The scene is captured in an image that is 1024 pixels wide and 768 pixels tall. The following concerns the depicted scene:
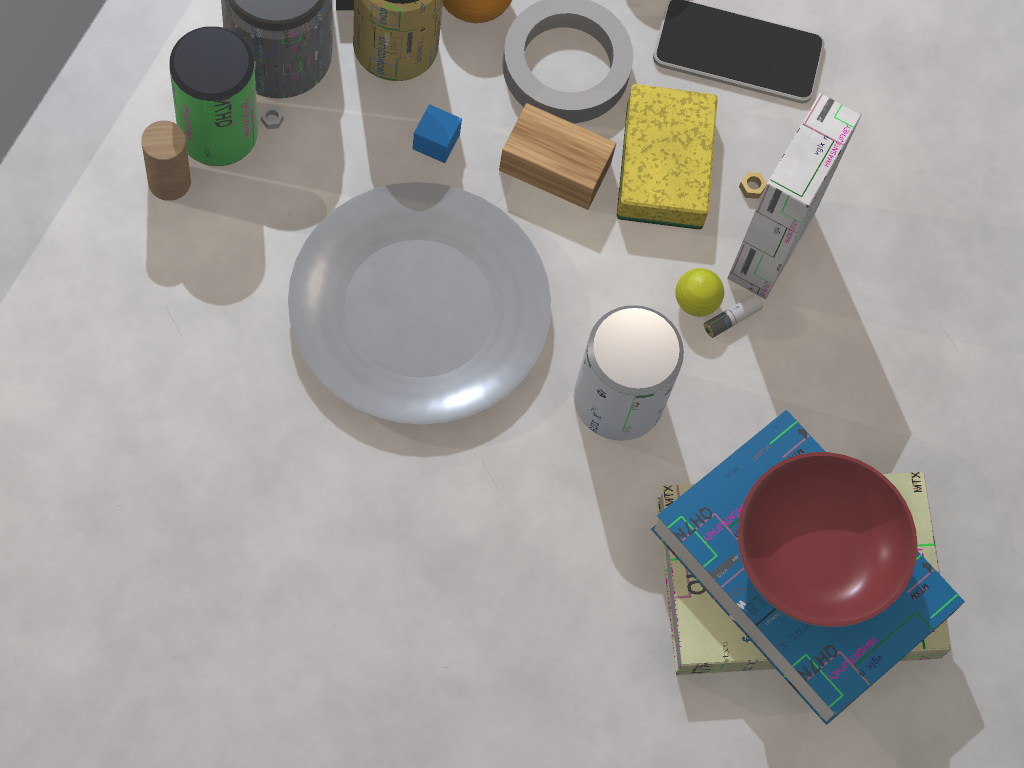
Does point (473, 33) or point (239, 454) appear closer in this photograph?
point (239, 454)

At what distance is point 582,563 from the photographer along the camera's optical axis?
1.766m

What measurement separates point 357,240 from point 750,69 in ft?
1.227

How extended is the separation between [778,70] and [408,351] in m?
0.411

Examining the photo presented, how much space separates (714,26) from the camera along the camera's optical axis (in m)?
1.940

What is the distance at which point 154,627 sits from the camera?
1.720 m

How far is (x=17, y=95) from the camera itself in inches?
89.57

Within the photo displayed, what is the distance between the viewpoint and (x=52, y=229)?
1.832 m

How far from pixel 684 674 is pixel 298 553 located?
313mm

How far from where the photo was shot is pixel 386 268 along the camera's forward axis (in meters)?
1.839

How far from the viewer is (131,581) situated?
68.19 inches

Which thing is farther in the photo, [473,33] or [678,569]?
[473,33]

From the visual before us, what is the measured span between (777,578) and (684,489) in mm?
111

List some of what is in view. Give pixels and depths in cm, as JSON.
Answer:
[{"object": "bowl", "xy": [827, 539], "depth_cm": 171.5}, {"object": "phone", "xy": [739, 50], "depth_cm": 193.4}]

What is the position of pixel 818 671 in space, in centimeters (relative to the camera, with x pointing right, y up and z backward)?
(22.9, -21.4, -168.1)

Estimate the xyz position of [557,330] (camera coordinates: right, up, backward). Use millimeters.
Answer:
(37, 44, -1835)

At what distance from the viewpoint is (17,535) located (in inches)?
68.43

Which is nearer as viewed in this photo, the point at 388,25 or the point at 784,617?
the point at 784,617
